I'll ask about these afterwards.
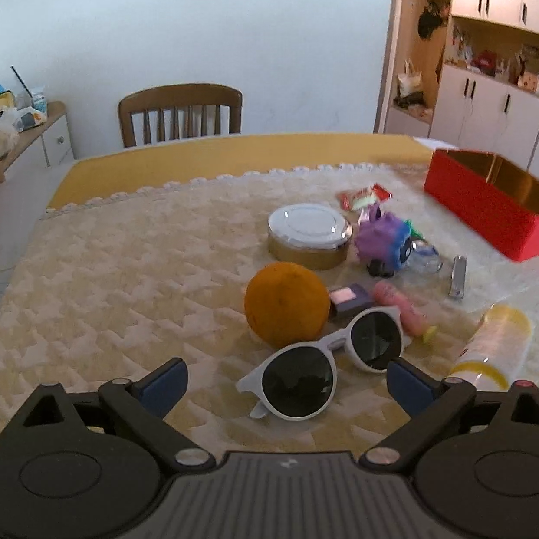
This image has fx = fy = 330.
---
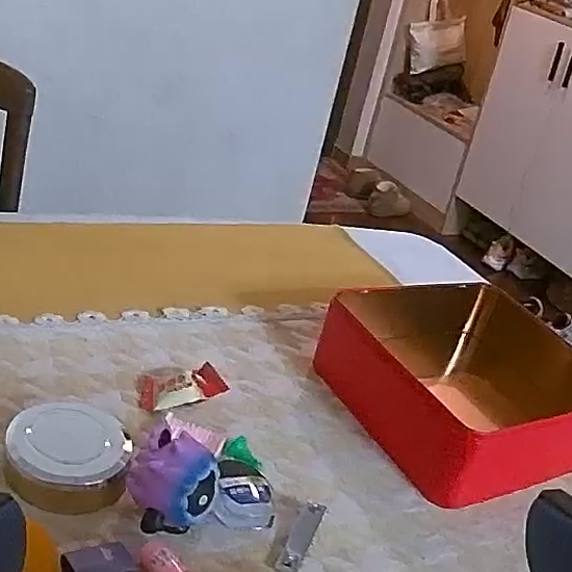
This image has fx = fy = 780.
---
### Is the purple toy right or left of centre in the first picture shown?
right

